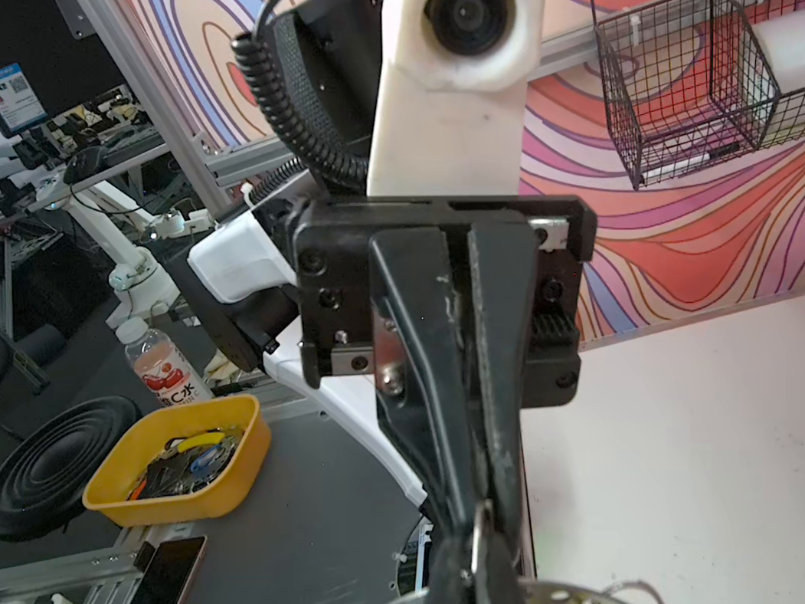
### If you pull the bottle at column 154, row 356 toward the centre of the photo, on which side of it are you, left or right?
Right.

### If a grasp were aimed at the exact centre of this view, on which side of the gripper would the bottle at column 154, row 356 be, right or left?
Left.

### If the goal is to get the yellow tray at column 169, row 423 farther from the photo's vertical midline, should I tap its left or right side?
Right.

